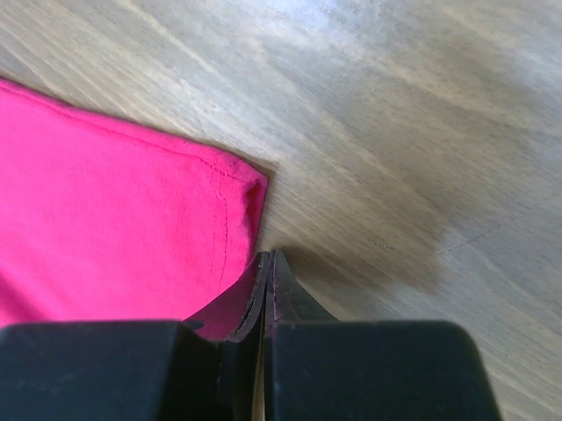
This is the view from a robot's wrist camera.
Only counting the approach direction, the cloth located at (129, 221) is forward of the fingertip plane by 3.2 cm.
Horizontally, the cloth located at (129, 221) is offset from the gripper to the left.
